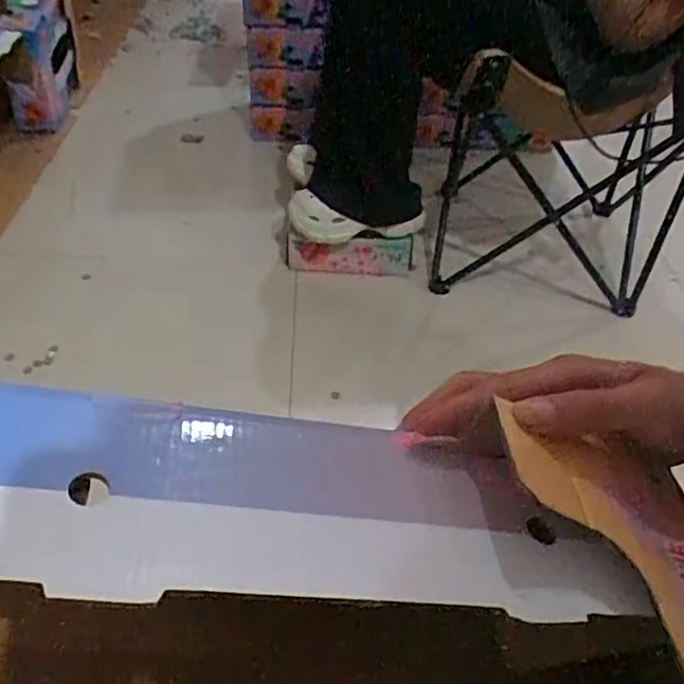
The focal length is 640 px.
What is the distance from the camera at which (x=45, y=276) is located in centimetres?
119.6

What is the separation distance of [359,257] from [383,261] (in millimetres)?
50

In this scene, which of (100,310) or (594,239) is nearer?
(100,310)

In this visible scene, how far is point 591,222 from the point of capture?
55.27 inches

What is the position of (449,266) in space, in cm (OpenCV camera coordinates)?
(21.5, -15.2, 127.7)

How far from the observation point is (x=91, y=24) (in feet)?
6.444

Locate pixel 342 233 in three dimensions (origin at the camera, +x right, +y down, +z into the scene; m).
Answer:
(0.001, -0.205, 1.205)

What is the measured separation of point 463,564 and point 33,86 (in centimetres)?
171.9

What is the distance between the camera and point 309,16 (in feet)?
4.433

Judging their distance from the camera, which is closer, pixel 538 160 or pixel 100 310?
pixel 100 310

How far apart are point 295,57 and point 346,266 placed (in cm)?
60.9

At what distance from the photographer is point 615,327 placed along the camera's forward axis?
1.262 meters

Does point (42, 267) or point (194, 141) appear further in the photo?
point (194, 141)

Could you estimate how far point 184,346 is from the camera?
136.7cm

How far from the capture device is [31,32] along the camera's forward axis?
153.7cm

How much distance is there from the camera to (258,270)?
4.262 ft

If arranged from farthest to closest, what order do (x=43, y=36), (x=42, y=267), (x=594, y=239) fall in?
(x=43, y=36)
(x=594, y=239)
(x=42, y=267)

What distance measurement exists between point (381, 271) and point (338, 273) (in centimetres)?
8.8

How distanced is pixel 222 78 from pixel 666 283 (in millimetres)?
1615

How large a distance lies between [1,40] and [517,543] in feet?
5.340

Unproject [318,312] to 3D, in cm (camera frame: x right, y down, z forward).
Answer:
(-4.7, -5.7, 125.0)

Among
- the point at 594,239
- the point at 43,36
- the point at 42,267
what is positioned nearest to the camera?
the point at 42,267

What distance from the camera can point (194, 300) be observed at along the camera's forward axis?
1289mm
